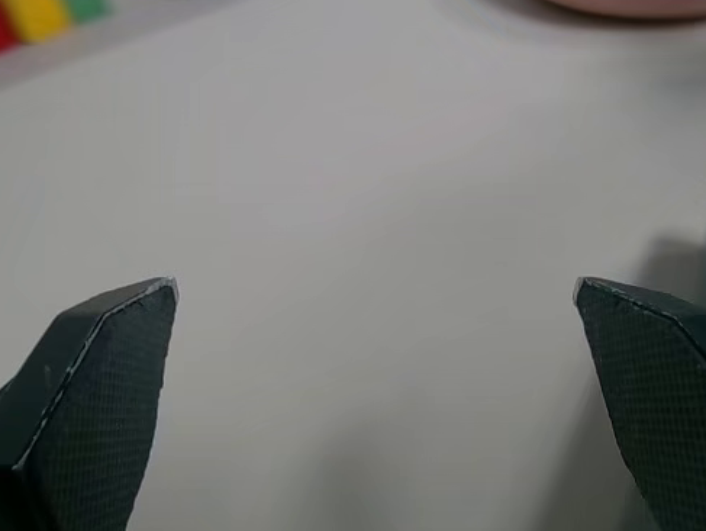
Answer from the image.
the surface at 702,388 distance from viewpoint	0.070m
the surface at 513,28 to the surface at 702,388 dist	0.351m
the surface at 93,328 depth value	0.070m
